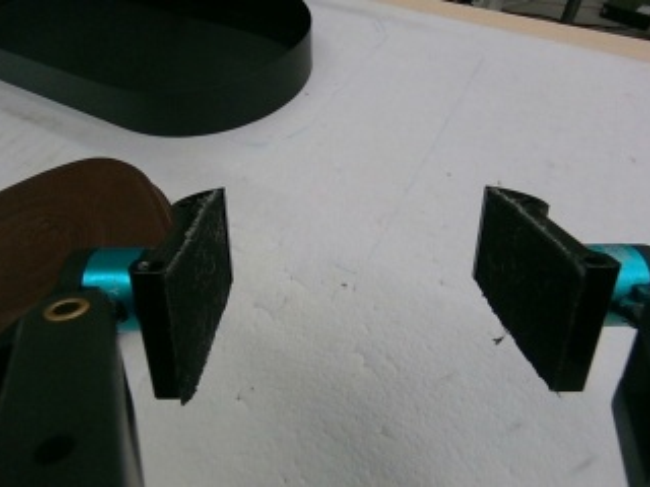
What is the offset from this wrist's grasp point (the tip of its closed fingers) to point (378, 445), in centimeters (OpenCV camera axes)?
(1.1, 6.2, 3.7)

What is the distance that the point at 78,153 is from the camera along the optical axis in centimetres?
24.9

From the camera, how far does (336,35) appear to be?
0.329m

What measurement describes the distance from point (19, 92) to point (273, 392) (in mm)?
275

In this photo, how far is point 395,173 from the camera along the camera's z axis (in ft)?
0.765

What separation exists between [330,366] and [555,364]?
3.89 inches

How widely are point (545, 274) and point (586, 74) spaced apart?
272 mm

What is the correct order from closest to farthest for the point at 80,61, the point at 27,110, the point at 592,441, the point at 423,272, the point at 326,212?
the point at 592,441 < the point at 423,272 < the point at 326,212 < the point at 27,110 < the point at 80,61

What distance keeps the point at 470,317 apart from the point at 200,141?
175 mm

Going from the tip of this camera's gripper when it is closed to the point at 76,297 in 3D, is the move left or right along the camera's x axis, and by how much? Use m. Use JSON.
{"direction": "left", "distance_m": 0.049}

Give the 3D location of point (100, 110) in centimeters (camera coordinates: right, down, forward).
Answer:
(-13.4, -7.9, 26.0)

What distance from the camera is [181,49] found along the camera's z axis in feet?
1.054

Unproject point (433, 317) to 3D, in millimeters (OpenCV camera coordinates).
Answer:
(44, 30, 179)

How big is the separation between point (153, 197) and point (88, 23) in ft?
0.844

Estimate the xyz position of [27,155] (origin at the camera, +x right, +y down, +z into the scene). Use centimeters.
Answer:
(-17.1, -5.1, 24.9)

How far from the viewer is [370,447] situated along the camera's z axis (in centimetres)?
14.9

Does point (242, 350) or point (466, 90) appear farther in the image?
point (466, 90)

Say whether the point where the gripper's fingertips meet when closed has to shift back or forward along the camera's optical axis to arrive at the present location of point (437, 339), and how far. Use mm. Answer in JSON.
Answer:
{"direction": "forward", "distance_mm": 61}

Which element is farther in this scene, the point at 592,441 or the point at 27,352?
the point at 592,441

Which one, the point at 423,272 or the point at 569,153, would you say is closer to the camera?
the point at 423,272

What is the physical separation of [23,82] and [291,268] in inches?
9.27

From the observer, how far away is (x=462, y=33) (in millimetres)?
328

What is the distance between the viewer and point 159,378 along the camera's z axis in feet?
0.255

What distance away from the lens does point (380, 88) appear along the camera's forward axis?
0.284m

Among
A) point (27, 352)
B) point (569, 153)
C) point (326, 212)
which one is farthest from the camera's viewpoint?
point (569, 153)

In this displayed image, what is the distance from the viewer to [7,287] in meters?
0.158

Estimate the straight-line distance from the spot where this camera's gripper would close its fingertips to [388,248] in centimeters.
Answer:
9.2
